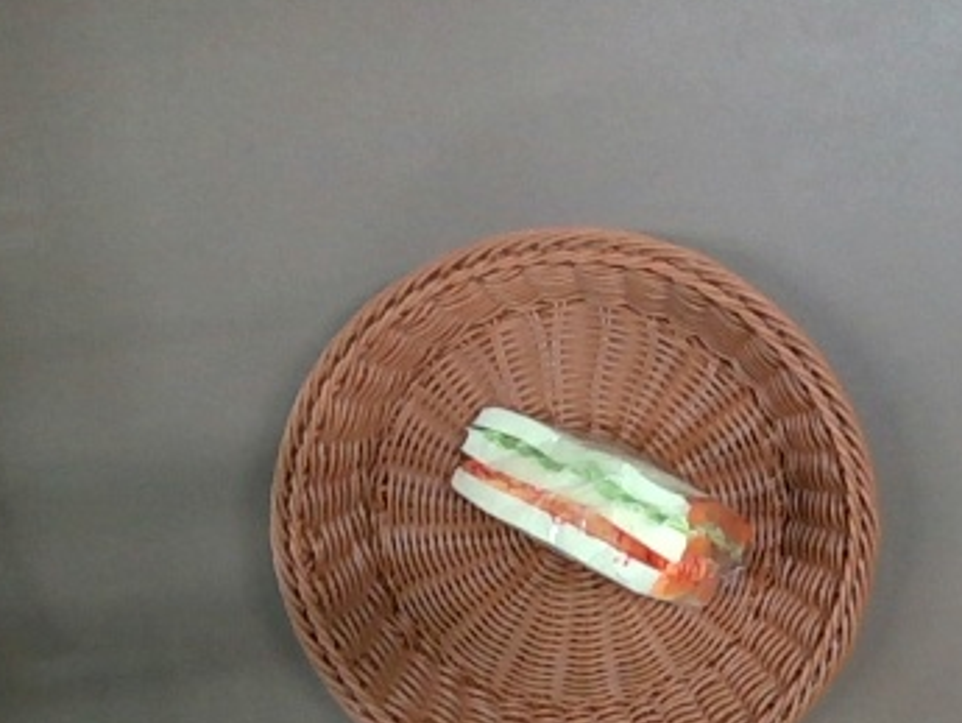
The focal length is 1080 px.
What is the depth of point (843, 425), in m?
0.514
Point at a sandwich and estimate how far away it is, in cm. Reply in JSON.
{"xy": [603, 503], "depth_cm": 47.0}
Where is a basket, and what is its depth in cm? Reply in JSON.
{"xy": [425, 660], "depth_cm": 57.6}
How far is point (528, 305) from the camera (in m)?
0.544
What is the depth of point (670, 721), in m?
0.567
